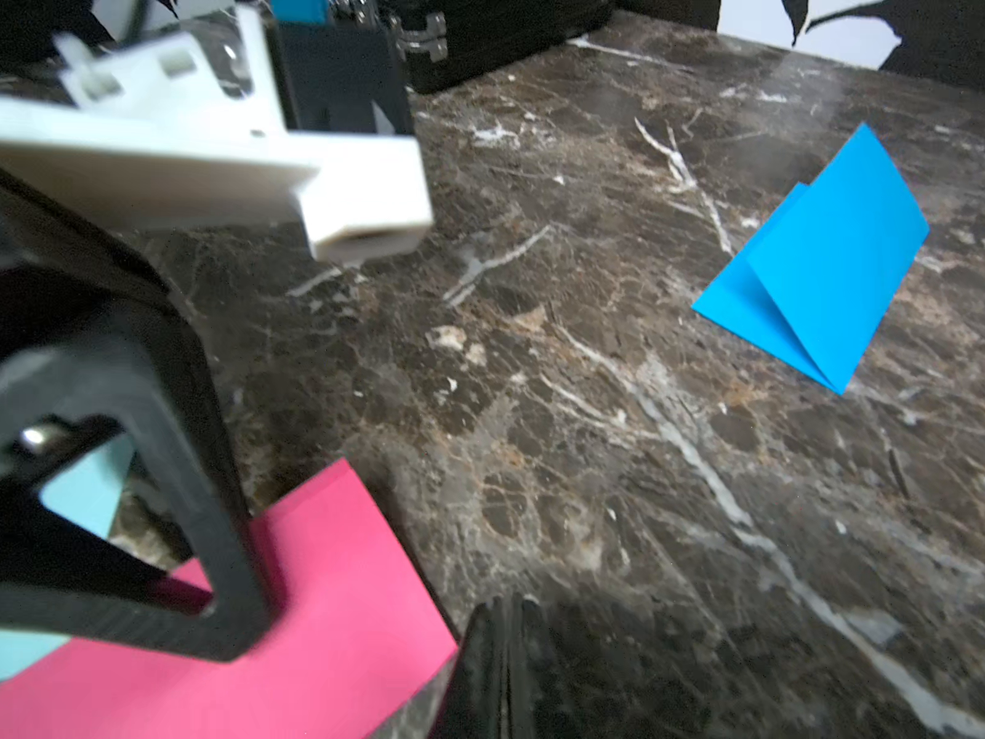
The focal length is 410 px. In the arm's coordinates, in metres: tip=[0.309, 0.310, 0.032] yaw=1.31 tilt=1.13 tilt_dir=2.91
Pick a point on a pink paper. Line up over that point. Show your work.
Pink paper: pixel (355, 645)
Spot straight below the gripper: (502, 616)
Offset right in the image ≈ -0.038 m
Offset up in the image ≈ -0.004 m
Image right, in the arm's axes = (cos(yaw), sin(yaw)) = (cos(1.31), sin(1.31)) = (0.258, 0.966)
Image up, in the arm's axes = (-sin(yaw), cos(yaw)) = (-0.966, 0.258)
Move = offset right × image right + offset up × image up = -0.038 × (0.258, 0.966) + (-0.004) × (-0.966, 0.258) = (-0.006, -0.038) m
New position = tip + move = (0.309, 0.310) + (-0.006, -0.038) = (0.303, 0.272) m
Length of the move = √((-0.006)² + (-0.038)²) = 0.038 m
Lined up to begin with (within 0.02 m)? 0.038 ≥ 0.02, so no
